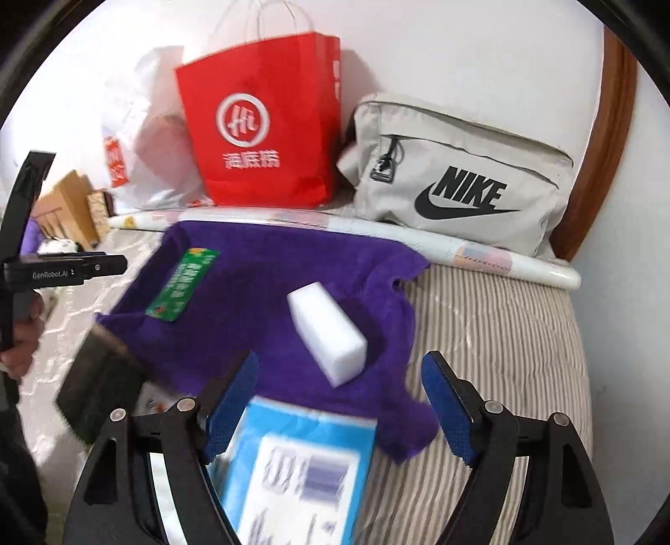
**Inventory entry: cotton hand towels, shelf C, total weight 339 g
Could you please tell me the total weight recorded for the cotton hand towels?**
The recorded total weight is 339 g.

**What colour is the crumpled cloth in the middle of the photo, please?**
The cloth is purple.

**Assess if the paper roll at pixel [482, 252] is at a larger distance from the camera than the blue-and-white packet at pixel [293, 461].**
Yes

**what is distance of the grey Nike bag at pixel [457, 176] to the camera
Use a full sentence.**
The grey Nike bag at pixel [457, 176] has a depth from the camera of 10.6 inches.

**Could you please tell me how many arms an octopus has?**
An octopus has eight arms.

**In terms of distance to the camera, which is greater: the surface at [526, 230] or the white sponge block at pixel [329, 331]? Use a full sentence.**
Of the surface at [526, 230] and the white sponge block at pixel [329, 331], the one with the larger depth is the surface at [526, 230].

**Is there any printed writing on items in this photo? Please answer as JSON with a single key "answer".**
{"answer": "yes"}

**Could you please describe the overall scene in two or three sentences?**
Several bags stand against a pale wall at the back of a padded, striped surface, with a long rolled-up item lying in front of them. A crumpled cloth, a white block and some packets are spread out nearer the camera. Black gripper jaws with blue pads reach in from the bottom, and a hand holds another black device at the left.

